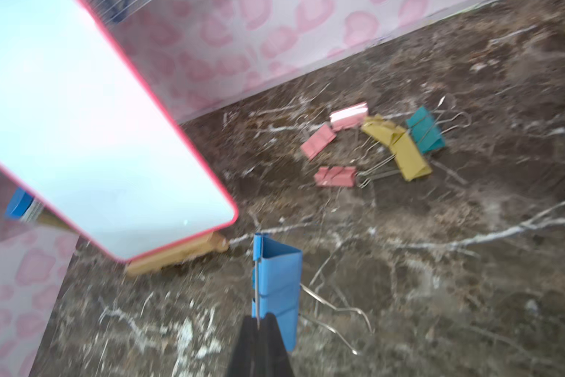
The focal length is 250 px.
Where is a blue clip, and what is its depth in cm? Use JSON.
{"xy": [427, 135], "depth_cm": 29.9}
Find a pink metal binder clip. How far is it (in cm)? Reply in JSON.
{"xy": [348, 118], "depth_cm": 36.7}
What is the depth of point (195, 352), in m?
0.370
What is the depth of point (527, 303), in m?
0.217
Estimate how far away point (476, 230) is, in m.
0.254
